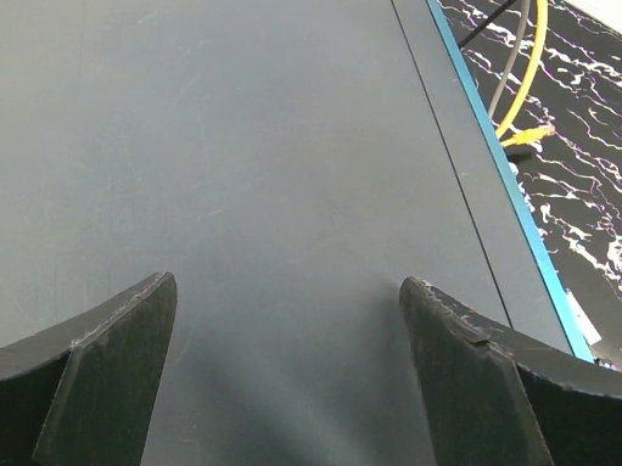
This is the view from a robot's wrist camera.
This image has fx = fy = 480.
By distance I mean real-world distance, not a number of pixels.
the spot at pixel (380, 136) → the spot at pixel (337, 222) length ... 1.6 inches
lens-to-spot at pixel (433, 427) distance ... 4.8 inches
camera-to-spot at pixel (357, 445) distance ... 5.6 inches
farther one between the spot at pixel (337, 222) and the spot at pixel (31, 89) ... The spot at pixel (31, 89)
the spot at pixel (340, 181) or the spot at pixel (214, 452) farther away ... The spot at pixel (340, 181)
the spot at pixel (340, 181) distance from the spot at pixel (357, 445) ... 3.6 inches
the spot at pixel (31, 89) to the spot at pixel (214, 452) dist ... 7.0 inches
the spot at pixel (380, 136) z-depth ... 7.4 inches
